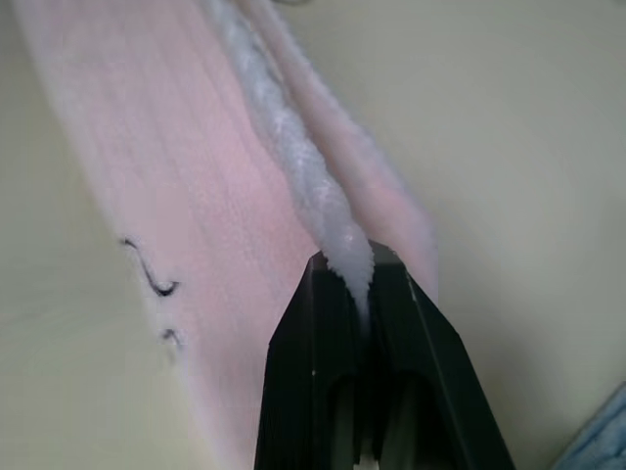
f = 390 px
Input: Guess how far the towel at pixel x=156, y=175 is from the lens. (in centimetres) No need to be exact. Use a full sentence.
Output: Along the camera's viewing axis, the towel at pixel x=156, y=175 is 15 centimetres out.
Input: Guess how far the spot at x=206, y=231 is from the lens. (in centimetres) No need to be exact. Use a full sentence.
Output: In this image, the depth of the spot at x=206, y=231 is roughly 14 centimetres.
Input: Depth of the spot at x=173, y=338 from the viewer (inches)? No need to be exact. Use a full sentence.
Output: The z-distance from the camera to the spot at x=173, y=338 is 5 inches.
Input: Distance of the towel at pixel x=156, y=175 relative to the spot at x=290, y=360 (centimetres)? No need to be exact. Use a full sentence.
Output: The direct distance between the spot at x=290, y=360 and the towel at pixel x=156, y=175 works out to 11 centimetres.
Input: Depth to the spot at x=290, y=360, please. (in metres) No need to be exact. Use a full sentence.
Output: From the viewpoint of this photo, the spot at x=290, y=360 is 0.06 metres away.
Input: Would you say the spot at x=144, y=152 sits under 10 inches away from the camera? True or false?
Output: True.
